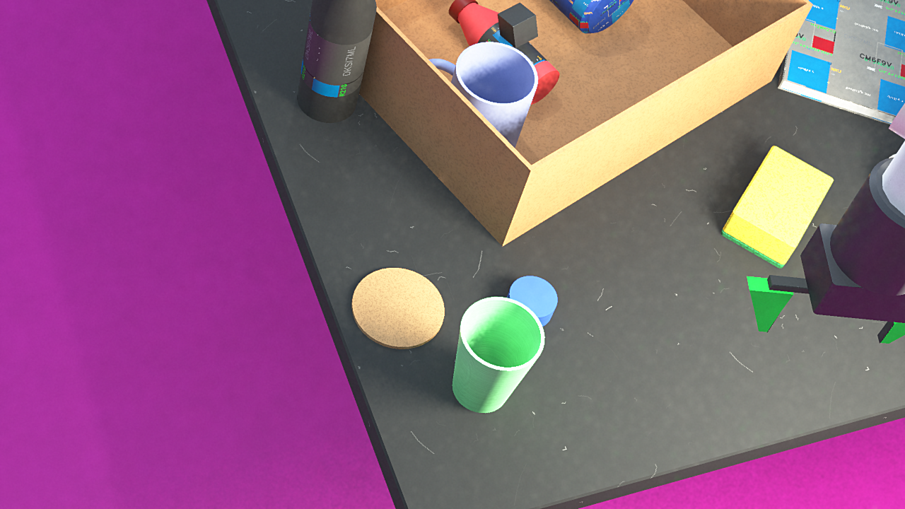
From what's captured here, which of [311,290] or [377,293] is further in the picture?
[311,290]

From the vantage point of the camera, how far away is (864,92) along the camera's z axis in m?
1.64

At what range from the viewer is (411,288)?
1400 mm

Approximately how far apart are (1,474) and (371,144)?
74.8cm

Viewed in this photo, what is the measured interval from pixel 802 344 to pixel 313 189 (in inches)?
19.39

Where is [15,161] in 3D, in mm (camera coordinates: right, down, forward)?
(-629, -134, 2178)

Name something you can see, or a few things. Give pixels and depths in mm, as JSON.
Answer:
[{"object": "cup", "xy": [496, 344], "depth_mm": 1345}, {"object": "cube", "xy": [517, 25], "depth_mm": 1508}]

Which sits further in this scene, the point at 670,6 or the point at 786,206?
the point at 670,6

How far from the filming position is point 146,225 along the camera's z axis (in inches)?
84.97

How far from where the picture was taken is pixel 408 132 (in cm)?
148.8

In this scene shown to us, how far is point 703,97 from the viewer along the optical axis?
5.027ft

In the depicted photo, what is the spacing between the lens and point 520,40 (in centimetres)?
152.3

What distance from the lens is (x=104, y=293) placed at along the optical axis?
208.3cm

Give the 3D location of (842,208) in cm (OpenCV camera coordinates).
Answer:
(40.2, -4.7, 156.2)

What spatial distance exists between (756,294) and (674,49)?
699mm

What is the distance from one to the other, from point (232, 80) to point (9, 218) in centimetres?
41.6

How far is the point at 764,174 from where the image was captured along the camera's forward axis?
1514mm

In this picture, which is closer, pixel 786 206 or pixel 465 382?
pixel 465 382
